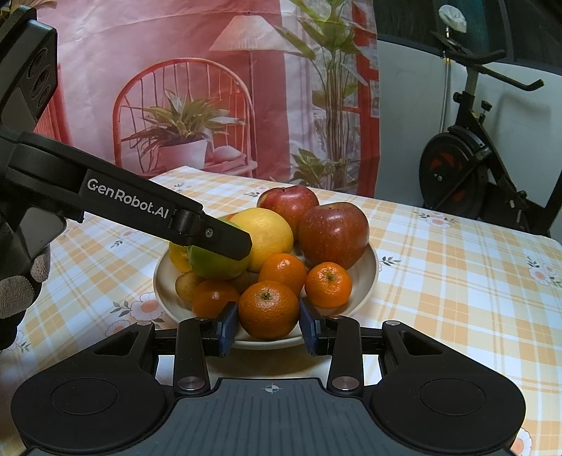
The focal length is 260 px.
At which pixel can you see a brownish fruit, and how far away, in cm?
(186, 286), 19.9 cm

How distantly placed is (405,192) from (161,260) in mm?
1501

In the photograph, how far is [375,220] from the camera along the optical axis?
0.330 metres

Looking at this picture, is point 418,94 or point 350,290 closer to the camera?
point 350,290

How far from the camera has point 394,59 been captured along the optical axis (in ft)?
3.341

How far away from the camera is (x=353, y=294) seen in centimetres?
19.7

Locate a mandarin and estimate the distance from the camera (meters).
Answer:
[269,309], 0.131 meters

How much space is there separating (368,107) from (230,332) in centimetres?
96.8

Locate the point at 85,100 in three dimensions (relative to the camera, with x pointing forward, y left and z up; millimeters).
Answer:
(493, 495, 393)

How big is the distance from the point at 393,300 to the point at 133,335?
0.196 metres

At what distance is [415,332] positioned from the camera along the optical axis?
80 mm

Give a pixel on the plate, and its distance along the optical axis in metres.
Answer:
(372, 260), 0.211 metres

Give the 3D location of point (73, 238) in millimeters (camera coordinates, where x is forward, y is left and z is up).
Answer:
(353, 330, 12)

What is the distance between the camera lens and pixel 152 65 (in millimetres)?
525

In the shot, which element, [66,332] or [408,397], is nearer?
[408,397]

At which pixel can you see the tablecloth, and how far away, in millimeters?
[457, 281], 208 millimeters

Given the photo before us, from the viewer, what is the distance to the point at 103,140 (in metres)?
0.574

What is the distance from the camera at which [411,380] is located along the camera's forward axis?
5.3 cm

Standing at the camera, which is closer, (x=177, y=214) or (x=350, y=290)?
(x=177, y=214)

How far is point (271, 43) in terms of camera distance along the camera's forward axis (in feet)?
1.983

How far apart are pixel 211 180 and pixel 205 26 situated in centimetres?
46.8
